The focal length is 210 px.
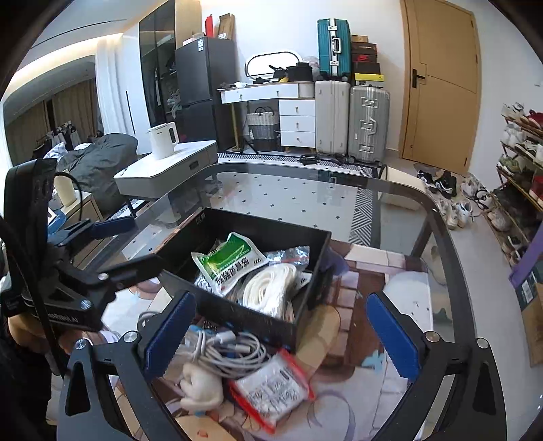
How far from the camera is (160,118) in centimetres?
220.7

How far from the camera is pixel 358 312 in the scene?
0.735ft

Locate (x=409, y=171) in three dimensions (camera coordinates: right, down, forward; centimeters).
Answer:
(122.1, -61.0, 166.2)

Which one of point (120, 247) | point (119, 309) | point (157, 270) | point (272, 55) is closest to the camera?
point (157, 270)

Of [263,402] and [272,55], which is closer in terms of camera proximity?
[263,402]

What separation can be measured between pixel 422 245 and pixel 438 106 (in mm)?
2216

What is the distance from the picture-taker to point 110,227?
0.172 meters

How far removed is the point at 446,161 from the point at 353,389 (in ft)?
8.425

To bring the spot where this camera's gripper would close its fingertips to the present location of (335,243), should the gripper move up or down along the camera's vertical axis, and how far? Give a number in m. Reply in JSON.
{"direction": "up", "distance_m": 0.024}

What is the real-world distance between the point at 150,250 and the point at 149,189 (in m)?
0.851

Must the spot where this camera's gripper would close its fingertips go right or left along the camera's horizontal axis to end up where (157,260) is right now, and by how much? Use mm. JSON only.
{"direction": "left", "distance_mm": 91}

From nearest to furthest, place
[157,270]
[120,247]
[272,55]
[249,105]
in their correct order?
[157,270], [120,247], [272,55], [249,105]

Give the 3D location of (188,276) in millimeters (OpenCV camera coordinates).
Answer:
(-124, 56, 253)

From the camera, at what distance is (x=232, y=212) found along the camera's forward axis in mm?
266

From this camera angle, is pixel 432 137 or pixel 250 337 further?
pixel 432 137

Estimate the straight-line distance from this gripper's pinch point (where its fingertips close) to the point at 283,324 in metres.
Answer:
0.038

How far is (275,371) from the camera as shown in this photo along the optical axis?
15.6cm

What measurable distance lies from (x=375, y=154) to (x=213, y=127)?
66.35 inches

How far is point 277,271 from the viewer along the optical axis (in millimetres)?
230

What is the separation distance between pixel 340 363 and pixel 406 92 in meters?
2.377

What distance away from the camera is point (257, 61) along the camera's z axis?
1.705 meters

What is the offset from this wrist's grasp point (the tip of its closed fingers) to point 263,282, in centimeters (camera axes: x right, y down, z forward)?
(-2.1, 1.7, 9.9)

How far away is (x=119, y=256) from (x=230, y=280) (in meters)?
0.277

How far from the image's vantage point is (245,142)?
2.321 metres

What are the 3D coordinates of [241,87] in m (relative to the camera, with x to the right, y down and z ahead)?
(-0.392, -1.453, 1.640)

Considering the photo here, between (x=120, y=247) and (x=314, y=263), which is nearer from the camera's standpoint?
(x=314, y=263)

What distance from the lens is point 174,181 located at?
3.423ft
